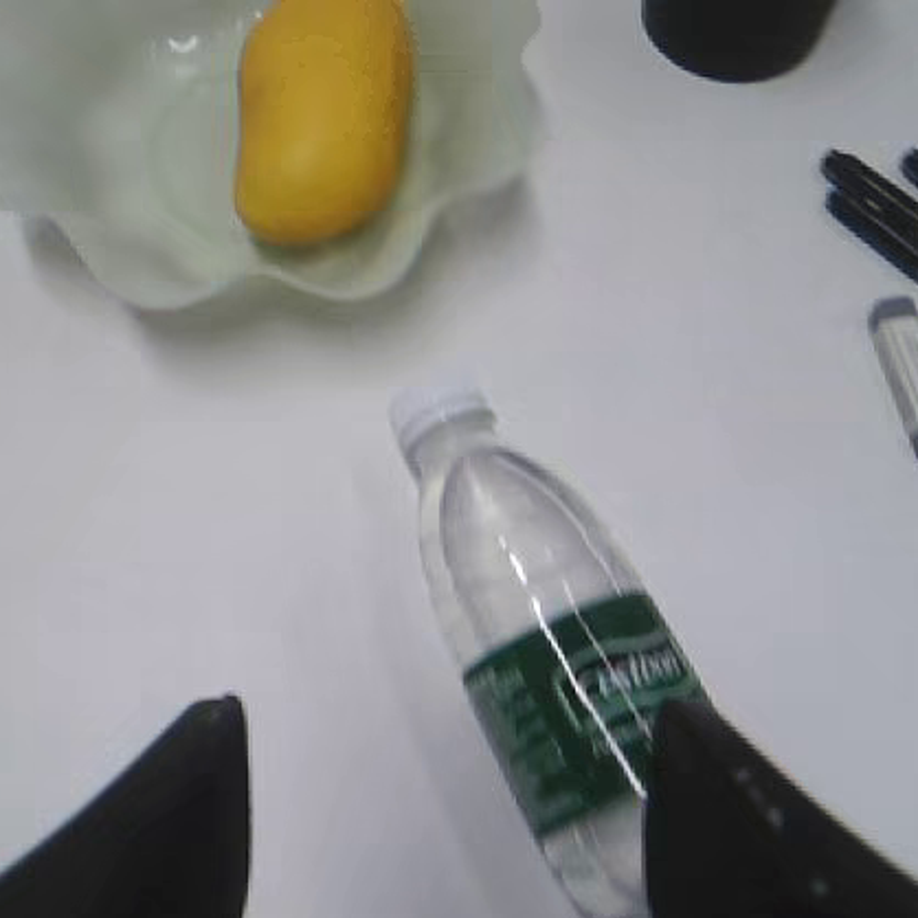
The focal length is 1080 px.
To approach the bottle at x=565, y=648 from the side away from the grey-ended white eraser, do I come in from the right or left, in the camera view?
left
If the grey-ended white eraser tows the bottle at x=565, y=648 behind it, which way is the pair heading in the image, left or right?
right
